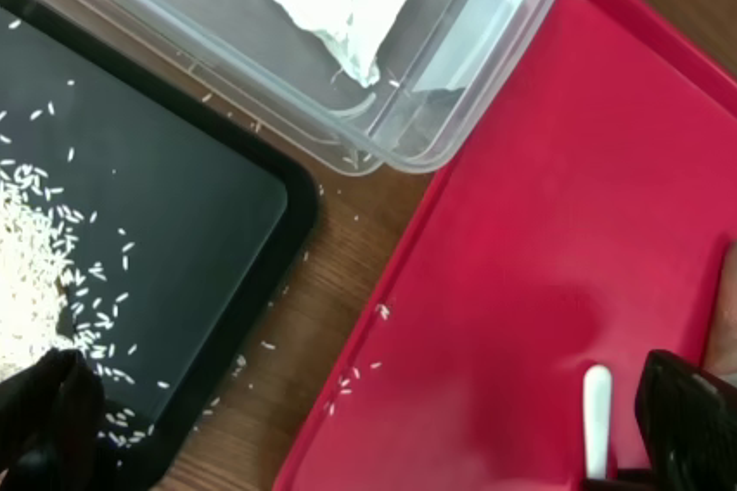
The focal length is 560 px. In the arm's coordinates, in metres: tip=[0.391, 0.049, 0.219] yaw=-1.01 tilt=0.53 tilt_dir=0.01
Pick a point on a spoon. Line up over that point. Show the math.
Spoon: pixel (597, 405)
Where the gripper would land: (247, 235)
Offset right in the picture ~ 0.234 m
Offset up in the picture ~ -0.120 m
Picture right, in the arm's axes = (cos(yaw), sin(yaw)) = (cos(-1.01), sin(-1.01)) = (0.532, -0.847)
Picture up, in the arm's axes = (-sin(yaw), cos(yaw)) = (0.847, 0.532)
Move = offset right * picture right + offset up * picture up = 0.234 * (0.532, -0.847) + (-0.120) * (0.847, 0.532) = (0.023, -0.262) m
Target = tip + move = (0.391, 0.049) + (0.023, -0.262) = (0.414, -0.213) m
Distance to move = sqrt(0.023**2 + (-0.262)**2) = 0.263 m
Lined up to begin with (within 0.02 m)? 0.263 >= 0.02, so no
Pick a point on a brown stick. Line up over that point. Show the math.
Brown stick: pixel (729, 308)
Where the gripper would land: (247, 235)
Offset right in the picture ~ 0.338 m
Offset up in the picture ~ -0.058 m
Picture right, in the arm's axes = (cos(yaw), sin(yaw)) = (cos(-1.01), sin(-1.01)) = (0.532, -0.847)
Picture up, in the arm's axes = (-sin(yaw), cos(yaw)) = (0.847, 0.532)
Move = offset right * picture right + offset up * picture up = 0.338 * (0.532, -0.847) + (-0.058) * (0.847, 0.532) = (0.131, -0.317) m
Target = tip + move = (0.391, 0.049) + (0.131, -0.317) = (0.522, -0.268) m
Distance to move = sqrt(0.131**2 + (-0.317)**2) = 0.343 m
Lined up to begin with (within 0.02 m)? 0.343 >= 0.02, so no
